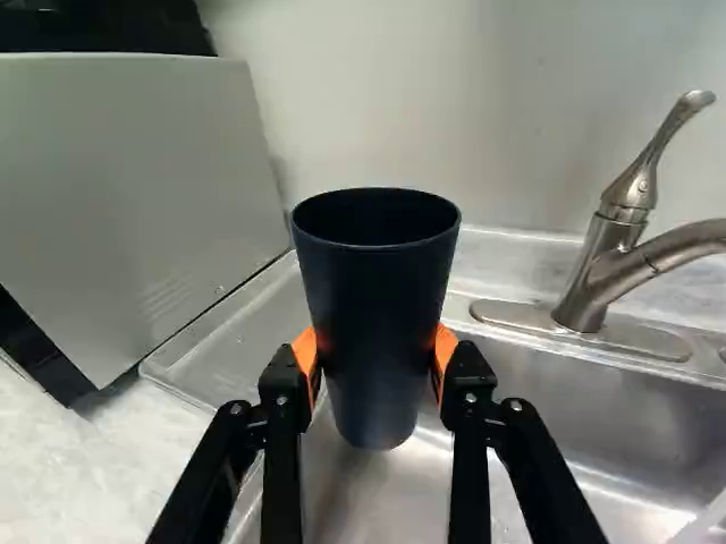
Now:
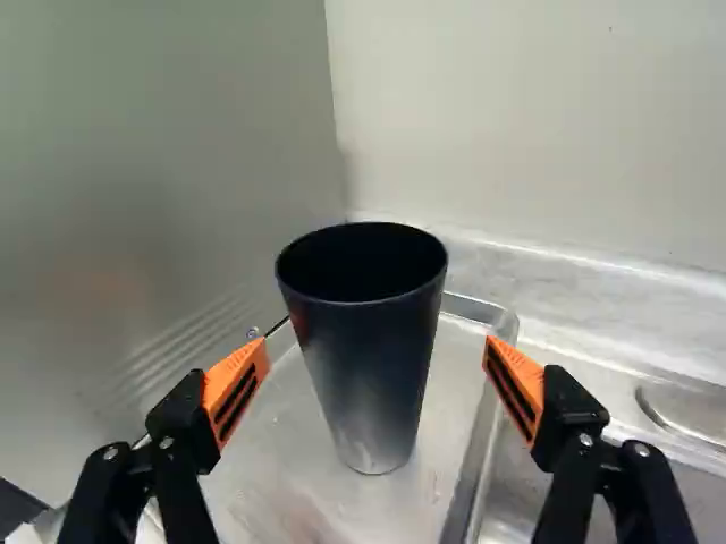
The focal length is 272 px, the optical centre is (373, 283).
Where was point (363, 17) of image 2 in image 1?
[278, 64]
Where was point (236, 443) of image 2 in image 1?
[210, 356]
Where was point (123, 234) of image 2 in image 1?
[130, 220]
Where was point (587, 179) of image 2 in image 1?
[434, 173]
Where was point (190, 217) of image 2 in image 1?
[168, 209]
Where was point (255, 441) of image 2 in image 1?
[223, 353]
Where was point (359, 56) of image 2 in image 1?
[279, 90]
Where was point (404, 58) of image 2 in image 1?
[310, 93]
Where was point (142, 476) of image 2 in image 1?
on the gripper
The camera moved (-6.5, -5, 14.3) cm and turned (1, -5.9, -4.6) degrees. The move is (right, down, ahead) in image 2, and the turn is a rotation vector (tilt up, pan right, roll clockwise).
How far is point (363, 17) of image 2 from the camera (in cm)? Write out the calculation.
Match in image 1: (278, 64)
Lens distortion: small
Without the rotation = (278, 64) rotated by (-1, 5.9, 4.6) degrees = (326, 72)
Parallax in y = 72 - 17 = 55 px
Pixels from centre = 72 - 283 = -211 px
Depth = (focal length * move down - pixels from centre * move ahead) / parallax = (272 * (-5) - (-211) * 14.3) / 55 = (-1360 - (-3017.3)) / 55 = 1657.3 / 55 = 30.1 cm
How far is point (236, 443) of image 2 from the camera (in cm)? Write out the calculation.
Match in image 1: (210, 356)
Lens distortion: small
Without the rotation = (210, 356) rotated by (-1, 5.9, 4.6) degrees = (240, 345)
Parallax in y = 345 - 443 = -98 px
Pixels from centre = 345 - 283 = 62 px
Depth = (focal length * move down - pixels from centre * move ahead) / parallax = (272 * (-5) - 62 * 14.3) / (-98) = (-1360 - 886.6) / (-98) = -2246.6 / (-98) = 22.9 cm
